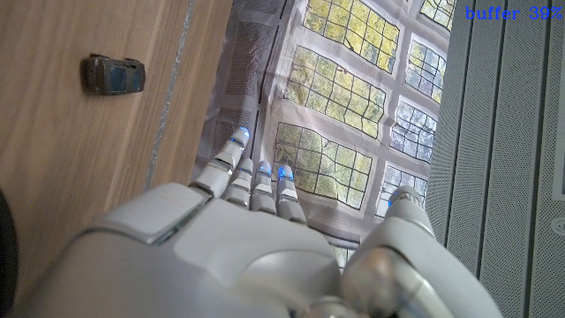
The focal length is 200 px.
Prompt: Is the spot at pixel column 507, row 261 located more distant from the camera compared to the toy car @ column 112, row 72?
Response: yes

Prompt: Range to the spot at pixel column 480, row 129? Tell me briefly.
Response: 127.4 cm or so.

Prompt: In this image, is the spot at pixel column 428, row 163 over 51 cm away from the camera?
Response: yes

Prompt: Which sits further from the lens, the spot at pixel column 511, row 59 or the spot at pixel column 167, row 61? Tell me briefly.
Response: Probably the spot at pixel column 511, row 59.

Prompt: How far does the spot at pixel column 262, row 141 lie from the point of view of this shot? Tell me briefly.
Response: Around 58.0 cm.

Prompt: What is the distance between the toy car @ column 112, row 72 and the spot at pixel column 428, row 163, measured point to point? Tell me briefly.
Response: They're about 89.8 cm apart.

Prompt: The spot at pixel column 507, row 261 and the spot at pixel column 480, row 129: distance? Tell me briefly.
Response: That's roughly 73.2 cm.

